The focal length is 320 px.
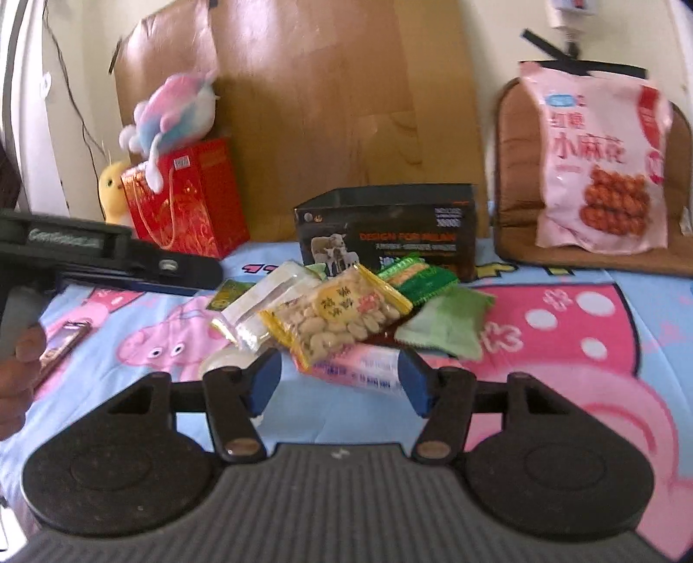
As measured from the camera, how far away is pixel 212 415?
6.6 cm

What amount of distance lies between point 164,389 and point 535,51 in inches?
20.67

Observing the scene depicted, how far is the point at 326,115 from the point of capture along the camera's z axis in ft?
1.473

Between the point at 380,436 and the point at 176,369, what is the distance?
19.0cm

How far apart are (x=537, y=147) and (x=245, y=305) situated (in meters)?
0.415

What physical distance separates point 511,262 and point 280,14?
496mm

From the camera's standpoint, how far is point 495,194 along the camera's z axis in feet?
1.384

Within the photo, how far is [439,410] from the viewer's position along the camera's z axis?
70mm

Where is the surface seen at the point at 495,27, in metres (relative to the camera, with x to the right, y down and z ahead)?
(0.221, -0.348, 0.309)

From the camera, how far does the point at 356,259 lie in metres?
0.353

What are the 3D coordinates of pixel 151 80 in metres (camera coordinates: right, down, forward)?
(-0.395, -0.417, 0.509)

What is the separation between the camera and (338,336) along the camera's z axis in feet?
0.701

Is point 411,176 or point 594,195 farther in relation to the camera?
point 411,176

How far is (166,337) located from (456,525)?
337mm

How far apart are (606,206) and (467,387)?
35.8 centimetres

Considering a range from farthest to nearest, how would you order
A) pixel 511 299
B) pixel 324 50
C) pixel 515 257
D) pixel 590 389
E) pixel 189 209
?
pixel 189 209 > pixel 324 50 > pixel 515 257 > pixel 511 299 > pixel 590 389

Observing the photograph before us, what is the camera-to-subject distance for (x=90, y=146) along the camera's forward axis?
61.2 cm

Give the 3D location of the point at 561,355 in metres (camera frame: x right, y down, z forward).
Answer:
(0.163, 0.057, 0.188)

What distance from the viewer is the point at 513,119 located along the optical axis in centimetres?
35.7

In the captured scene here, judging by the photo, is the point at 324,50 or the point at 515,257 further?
the point at 324,50

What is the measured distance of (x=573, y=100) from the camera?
9.91 inches

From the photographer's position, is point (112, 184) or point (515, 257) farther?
point (112, 184)

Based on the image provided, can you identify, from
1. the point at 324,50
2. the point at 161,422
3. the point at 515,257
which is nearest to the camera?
the point at 161,422
